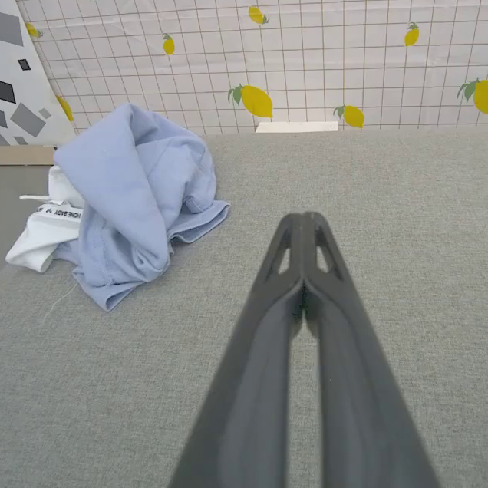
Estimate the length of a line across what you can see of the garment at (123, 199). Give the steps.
True size ≈ 16.6 cm
Edges: (56, 256), (199, 137)
Size in the image = √((199 − 56)² + (256 − 137)²) = 186 px
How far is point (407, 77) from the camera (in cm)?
91.5
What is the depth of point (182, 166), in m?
0.330
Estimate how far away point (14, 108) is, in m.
1.090
